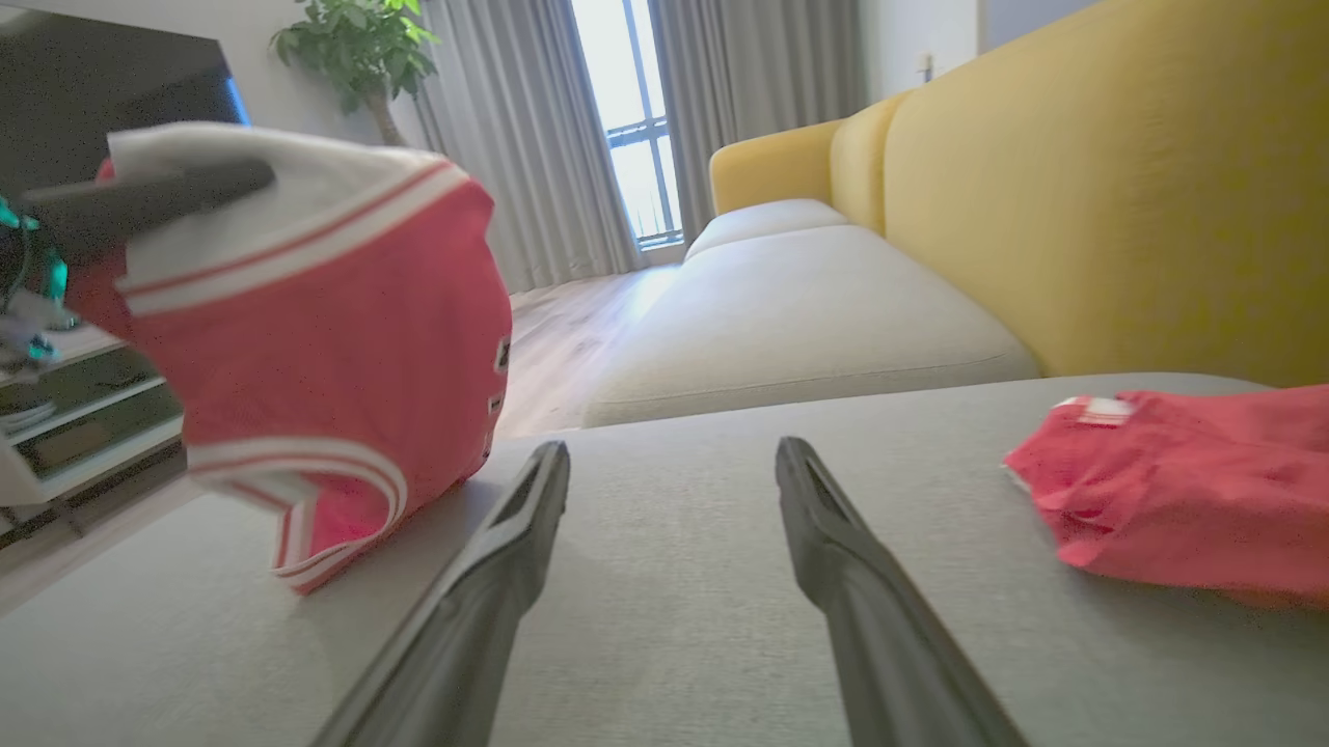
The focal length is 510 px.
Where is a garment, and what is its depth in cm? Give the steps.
Location: (321, 343)
Edge pixels: (171, 388), (467, 174)
Apparent size = sqrt((467 - 171)**2 + (388 - 174)**2) = 365 px
Real size ~ 16.5 cm
Distance from the camera = focal length * real size / apparent size = 510 * 16.5 / 365 = 23.1 cm
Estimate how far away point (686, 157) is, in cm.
344.3
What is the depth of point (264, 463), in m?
0.239
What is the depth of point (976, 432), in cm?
34.5
